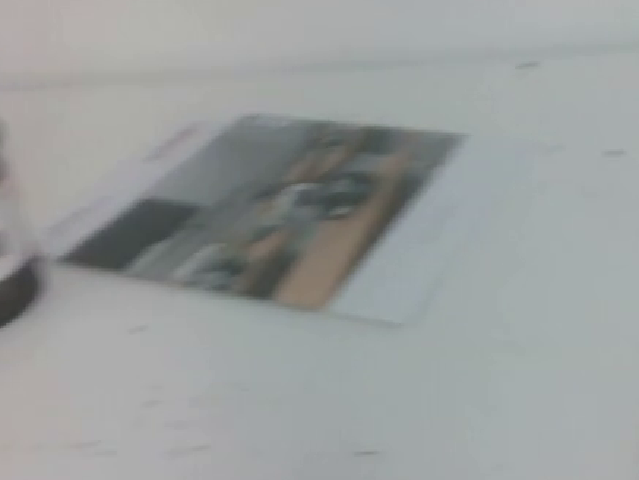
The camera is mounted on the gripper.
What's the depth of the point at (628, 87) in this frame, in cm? 60.5
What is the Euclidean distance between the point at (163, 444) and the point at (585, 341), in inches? 7.4
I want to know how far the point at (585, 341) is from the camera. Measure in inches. 15.1
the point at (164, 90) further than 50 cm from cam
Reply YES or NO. YES
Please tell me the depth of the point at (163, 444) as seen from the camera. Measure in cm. 37.2
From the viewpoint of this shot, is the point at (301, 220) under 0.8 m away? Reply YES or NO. YES
